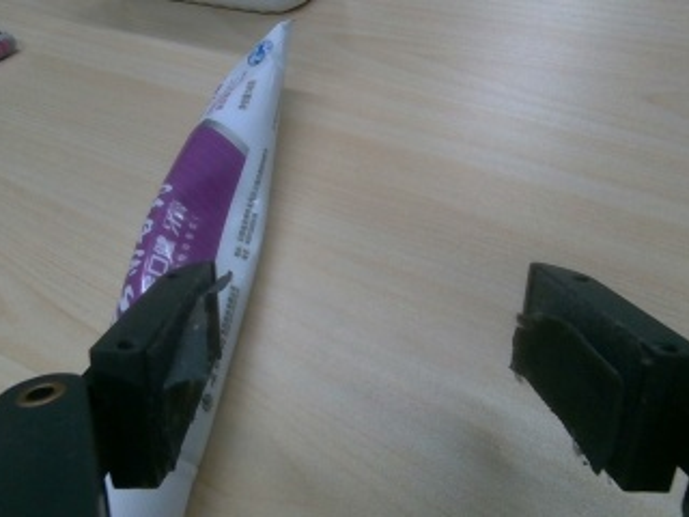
[request] Can you tell how far the point at x=115, y=449 is from the camera? Use a full sentence.
[reply] The point at x=115, y=449 sits 6.7 centimetres from the camera.
[request] How much distance separates the camera from the point at x=395, y=444? Use a full sentence.
[reply] The distance between the lens and the point at x=395, y=444 is 12.9 centimetres.
[request] The point at x=513, y=309 or the point at x=573, y=453: which one is nearer the camera? Use a full sentence.
[reply] Between the point at x=513, y=309 and the point at x=573, y=453, the one closer to the camera is the point at x=573, y=453.
[request] What is the direct line distance between the point at x=130, y=87 and the point at x=246, y=222? Use a full sentence.
[reply] Taking depth into account, the point at x=130, y=87 and the point at x=246, y=222 are 13.5 centimetres apart.
[request] What's the depth to the point at x=683, y=216? Use a full sentence.
[reply] The camera depth at the point at x=683, y=216 is 16.1 centimetres.
